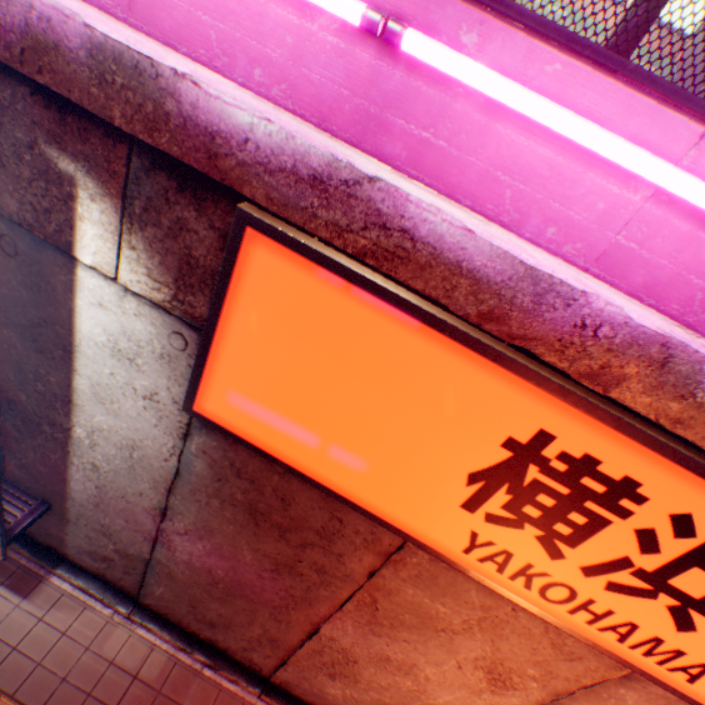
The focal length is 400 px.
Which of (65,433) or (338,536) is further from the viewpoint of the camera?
(65,433)

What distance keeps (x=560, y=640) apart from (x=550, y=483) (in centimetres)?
182

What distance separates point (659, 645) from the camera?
2.81 m

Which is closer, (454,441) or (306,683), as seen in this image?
(454,441)

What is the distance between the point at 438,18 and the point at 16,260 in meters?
3.26

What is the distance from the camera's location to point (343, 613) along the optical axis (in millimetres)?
4005

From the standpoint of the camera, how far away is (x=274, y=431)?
286 cm

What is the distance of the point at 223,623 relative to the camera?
4.81m

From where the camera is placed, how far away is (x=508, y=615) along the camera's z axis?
332 cm

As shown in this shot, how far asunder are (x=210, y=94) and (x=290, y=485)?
2.74 metres

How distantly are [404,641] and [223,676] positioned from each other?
292 centimetres

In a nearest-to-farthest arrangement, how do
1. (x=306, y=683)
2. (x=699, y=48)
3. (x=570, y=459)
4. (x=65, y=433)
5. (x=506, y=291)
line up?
(x=506, y=291) < (x=570, y=459) < (x=65, y=433) < (x=306, y=683) < (x=699, y=48)

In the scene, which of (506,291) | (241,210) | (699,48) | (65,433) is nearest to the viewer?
(506,291)

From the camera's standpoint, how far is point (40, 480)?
14.5 ft

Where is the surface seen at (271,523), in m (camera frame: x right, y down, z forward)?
(-0.74, 1.56, 3.62)

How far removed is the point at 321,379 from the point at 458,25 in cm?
196

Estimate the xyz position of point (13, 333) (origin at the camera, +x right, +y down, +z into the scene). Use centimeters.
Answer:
(-297, -17, 338)

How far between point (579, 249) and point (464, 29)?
4.09 feet

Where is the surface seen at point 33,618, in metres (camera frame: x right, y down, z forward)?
(-3.98, 3.30, 4.80)

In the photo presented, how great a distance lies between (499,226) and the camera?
2.30m

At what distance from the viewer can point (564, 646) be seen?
130 inches

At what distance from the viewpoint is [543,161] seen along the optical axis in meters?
2.11

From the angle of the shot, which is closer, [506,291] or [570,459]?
[506,291]
